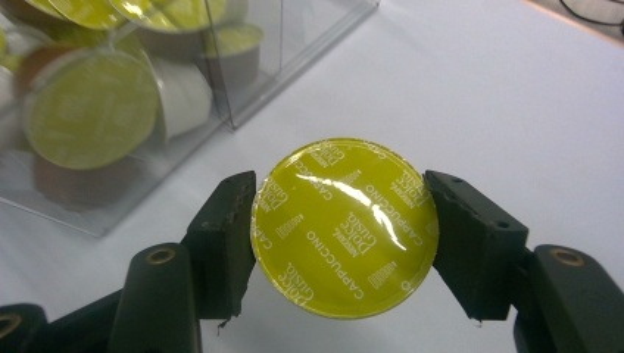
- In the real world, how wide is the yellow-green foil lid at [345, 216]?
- 52 millimetres
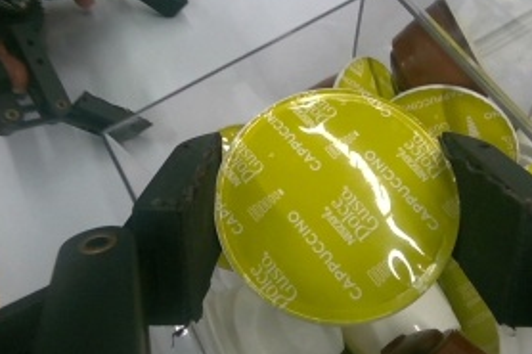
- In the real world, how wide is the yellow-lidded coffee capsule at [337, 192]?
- 52 millimetres
